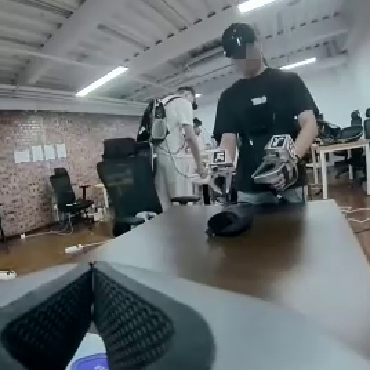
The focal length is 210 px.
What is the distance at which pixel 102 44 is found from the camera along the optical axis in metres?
2.68

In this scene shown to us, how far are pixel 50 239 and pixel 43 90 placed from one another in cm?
262.0

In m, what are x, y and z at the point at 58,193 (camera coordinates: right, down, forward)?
(-2.141, 0.205, 3.155)

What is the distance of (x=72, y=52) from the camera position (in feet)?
8.49

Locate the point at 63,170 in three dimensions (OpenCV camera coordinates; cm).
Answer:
(-218.6, -23.8, 333.5)

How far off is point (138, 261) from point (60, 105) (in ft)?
13.59

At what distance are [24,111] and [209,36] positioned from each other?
11.361ft

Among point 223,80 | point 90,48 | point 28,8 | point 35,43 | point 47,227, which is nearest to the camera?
point 28,8

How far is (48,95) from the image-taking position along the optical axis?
306.5cm

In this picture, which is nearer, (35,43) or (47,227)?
(35,43)

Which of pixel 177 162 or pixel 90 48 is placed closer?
pixel 177 162

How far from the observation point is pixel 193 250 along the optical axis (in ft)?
2.25

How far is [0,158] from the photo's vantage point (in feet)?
8.07

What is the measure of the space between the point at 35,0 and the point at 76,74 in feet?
6.86

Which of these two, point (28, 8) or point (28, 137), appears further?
point (28, 137)

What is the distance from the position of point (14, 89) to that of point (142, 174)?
2.75m

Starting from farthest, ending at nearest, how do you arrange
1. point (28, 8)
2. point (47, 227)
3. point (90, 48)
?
point (47, 227)
point (90, 48)
point (28, 8)

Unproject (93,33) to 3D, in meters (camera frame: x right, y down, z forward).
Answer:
(-1.121, -2.178, 2.314)

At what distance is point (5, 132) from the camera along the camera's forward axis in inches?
99.78

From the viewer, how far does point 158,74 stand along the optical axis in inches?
176.63

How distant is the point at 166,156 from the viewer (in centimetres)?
190.2

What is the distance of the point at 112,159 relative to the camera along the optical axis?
150.7 centimetres

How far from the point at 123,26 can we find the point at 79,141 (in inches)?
102.01
